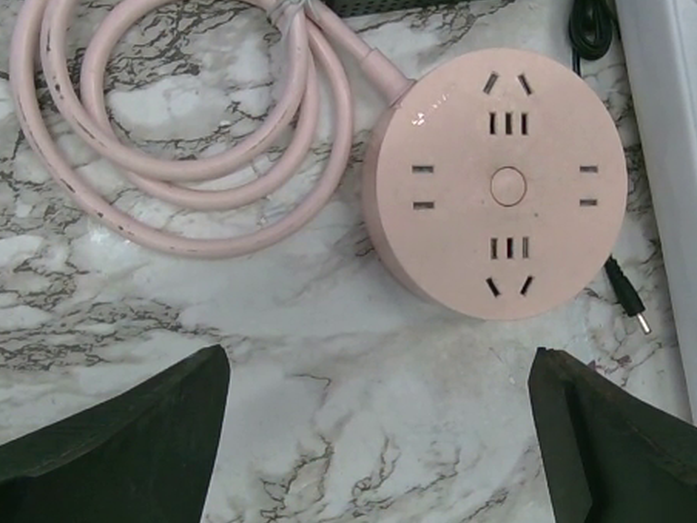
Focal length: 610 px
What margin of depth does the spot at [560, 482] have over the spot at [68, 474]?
About 42 millimetres

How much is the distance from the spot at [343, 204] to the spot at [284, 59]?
About 58 millimetres

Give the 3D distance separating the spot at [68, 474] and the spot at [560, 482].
About 94 millimetres

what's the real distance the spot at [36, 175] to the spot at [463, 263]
About 152 millimetres

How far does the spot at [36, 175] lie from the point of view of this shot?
About 221 millimetres

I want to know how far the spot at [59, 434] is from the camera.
About 95 millimetres

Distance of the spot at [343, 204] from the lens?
About 239 millimetres

